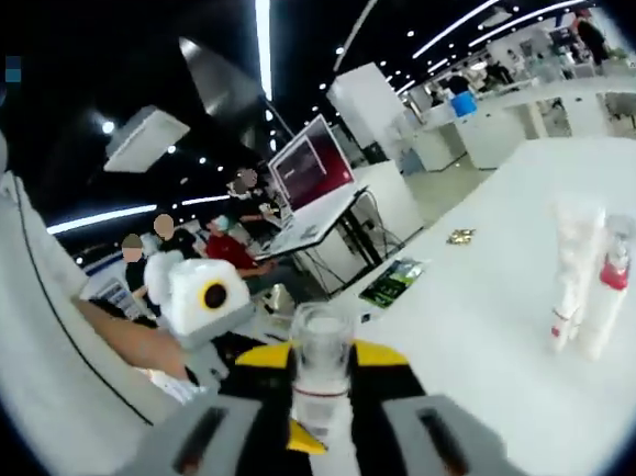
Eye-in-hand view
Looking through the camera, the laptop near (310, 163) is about 73.1 centimetres away.
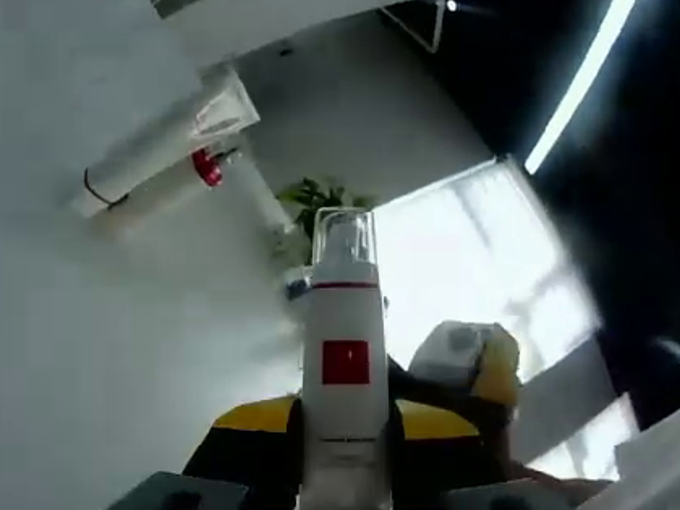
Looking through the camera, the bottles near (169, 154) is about 24.1 centimetres away.
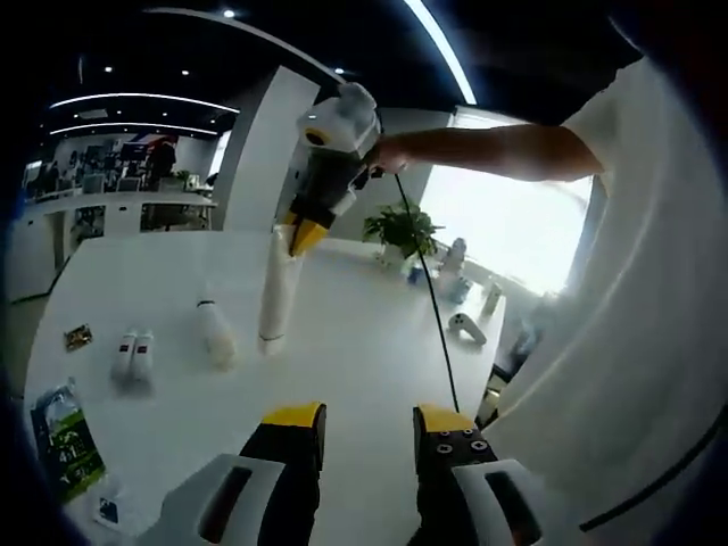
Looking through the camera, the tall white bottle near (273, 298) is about 27.7 centimetres away.
